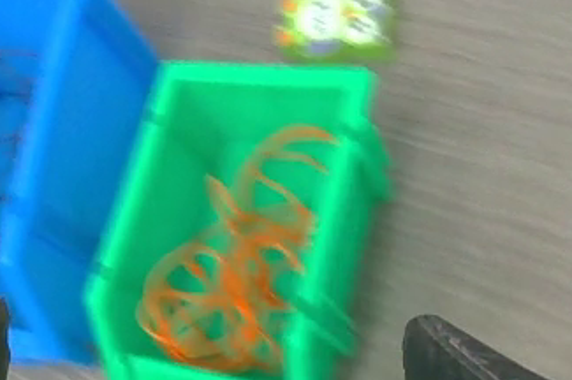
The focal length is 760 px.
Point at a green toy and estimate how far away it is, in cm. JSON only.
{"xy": [335, 29], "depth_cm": 46.1}
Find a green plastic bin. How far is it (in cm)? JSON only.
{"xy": [220, 104], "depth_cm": 42.5}
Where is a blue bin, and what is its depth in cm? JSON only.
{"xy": [13, 64], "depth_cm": 55.1}
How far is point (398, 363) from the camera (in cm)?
39.5
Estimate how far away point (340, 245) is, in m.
0.383
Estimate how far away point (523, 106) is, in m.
0.417
